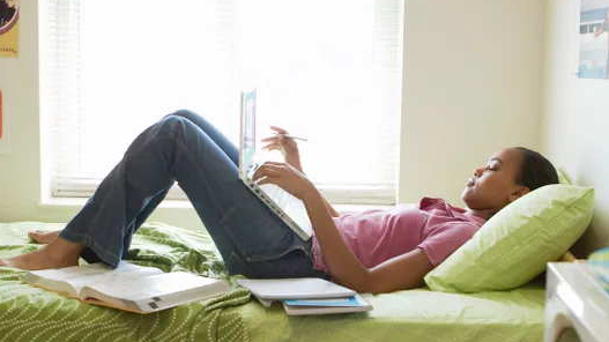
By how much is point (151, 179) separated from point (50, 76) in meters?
1.06

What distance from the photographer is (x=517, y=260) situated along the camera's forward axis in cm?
198

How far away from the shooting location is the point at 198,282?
1940 millimetres

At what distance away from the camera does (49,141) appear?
2992mm

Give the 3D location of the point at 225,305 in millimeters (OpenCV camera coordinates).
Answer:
(-172, 293, 1844)

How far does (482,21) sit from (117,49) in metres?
1.30

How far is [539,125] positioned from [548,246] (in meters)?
0.92

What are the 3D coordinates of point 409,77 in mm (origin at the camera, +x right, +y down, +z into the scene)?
(351, -312, 2833)

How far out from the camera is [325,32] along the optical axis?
119 inches

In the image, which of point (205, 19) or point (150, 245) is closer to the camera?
point (150, 245)

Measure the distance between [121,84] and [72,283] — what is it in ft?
4.24

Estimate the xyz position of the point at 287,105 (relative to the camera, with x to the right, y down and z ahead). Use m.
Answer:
(-0.06, -0.24, 3.05)

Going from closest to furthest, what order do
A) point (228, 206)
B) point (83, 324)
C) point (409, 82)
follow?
point (83, 324) < point (228, 206) < point (409, 82)

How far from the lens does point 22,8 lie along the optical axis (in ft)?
9.34

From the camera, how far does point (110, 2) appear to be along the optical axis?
9.98 feet

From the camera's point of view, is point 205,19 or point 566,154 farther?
point 205,19

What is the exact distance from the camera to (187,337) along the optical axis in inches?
69.5

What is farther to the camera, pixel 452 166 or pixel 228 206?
pixel 452 166

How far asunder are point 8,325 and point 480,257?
1074mm

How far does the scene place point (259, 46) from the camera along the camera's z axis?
3040 millimetres

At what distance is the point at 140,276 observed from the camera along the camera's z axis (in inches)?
78.9

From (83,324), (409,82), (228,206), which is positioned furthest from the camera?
(409,82)

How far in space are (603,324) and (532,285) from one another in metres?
1.29
